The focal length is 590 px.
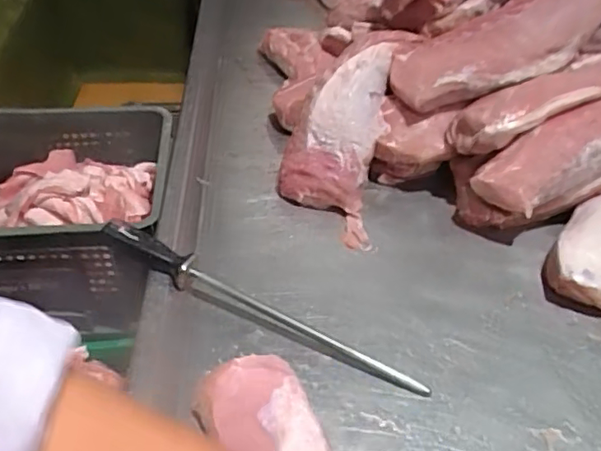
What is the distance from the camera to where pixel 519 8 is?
1.029m

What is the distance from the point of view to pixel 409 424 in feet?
2.001

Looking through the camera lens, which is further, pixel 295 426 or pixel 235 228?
pixel 235 228

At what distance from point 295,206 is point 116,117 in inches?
19.07

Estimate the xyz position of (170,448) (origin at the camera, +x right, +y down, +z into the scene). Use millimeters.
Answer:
(-74, 126, 334)

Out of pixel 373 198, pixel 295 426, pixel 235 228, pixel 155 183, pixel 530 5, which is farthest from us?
pixel 155 183

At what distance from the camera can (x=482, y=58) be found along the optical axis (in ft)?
3.062

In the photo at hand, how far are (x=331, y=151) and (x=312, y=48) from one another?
1.613 ft

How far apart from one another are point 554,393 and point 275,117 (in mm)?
679

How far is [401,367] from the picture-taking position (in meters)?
0.663

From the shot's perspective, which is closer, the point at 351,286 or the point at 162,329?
the point at 162,329

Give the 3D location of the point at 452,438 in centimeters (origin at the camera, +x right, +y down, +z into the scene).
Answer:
(15.4, 21.5, 59.9)

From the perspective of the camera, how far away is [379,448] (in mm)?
585

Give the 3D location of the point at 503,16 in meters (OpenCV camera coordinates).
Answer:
(0.350, -0.361, 1.020)

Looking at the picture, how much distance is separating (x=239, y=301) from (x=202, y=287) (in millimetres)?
50

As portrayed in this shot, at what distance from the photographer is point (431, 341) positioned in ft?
2.307

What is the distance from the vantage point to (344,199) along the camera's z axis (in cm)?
86.0

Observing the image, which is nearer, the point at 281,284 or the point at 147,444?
the point at 147,444

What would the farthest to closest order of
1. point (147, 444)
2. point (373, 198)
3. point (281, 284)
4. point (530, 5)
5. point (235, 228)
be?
point (530, 5) → point (373, 198) → point (235, 228) → point (281, 284) → point (147, 444)

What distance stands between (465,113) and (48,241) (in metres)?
0.669

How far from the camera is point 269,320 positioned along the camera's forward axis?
694 mm

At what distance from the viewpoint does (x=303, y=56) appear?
1.273m

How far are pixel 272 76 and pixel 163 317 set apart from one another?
2.309 feet
